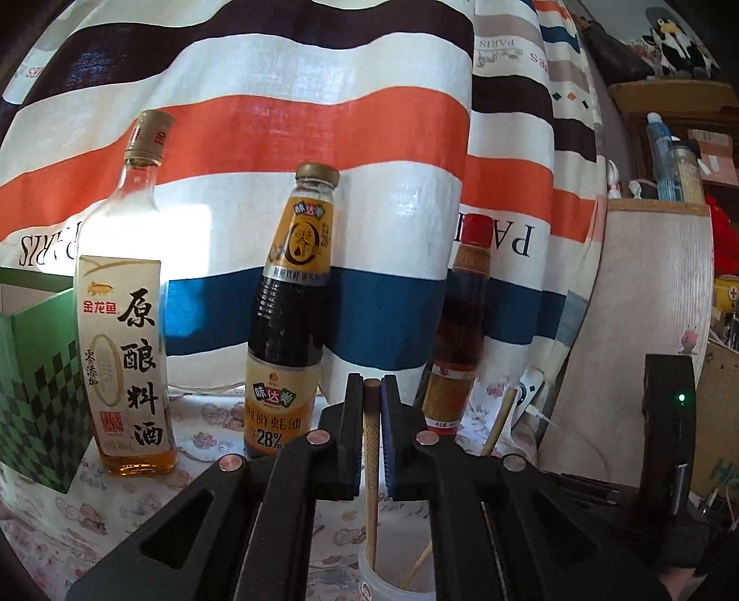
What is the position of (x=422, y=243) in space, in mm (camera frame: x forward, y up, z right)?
(178, 42, 36)

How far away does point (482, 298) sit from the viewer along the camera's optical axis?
11.04 inches

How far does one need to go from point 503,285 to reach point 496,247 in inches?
1.65

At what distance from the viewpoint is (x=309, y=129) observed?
0.626 ft

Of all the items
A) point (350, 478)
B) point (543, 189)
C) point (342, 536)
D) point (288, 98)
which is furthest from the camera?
point (543, 189)

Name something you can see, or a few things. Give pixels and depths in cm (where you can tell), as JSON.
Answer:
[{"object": "white cup", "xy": [384, 584]}, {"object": "chopstick", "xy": [371, 481], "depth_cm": 12.7}]

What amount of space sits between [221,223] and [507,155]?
0.296 metres

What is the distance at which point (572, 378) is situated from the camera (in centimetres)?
29.6

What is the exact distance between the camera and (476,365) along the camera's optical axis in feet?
0.941

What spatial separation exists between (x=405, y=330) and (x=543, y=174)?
9.43 inches

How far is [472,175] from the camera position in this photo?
0.933ft

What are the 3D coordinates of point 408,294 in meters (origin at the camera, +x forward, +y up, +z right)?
(0.183, 0.009, 0.026)

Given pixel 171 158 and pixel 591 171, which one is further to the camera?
pixel 591 171

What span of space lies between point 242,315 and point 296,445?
163 millimetres

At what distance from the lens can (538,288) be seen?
0.887ft

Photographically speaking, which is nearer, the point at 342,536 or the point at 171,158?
the point at 171,158

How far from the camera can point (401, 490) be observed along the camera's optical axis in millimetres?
63

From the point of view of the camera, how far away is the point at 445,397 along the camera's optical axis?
279 millimetres
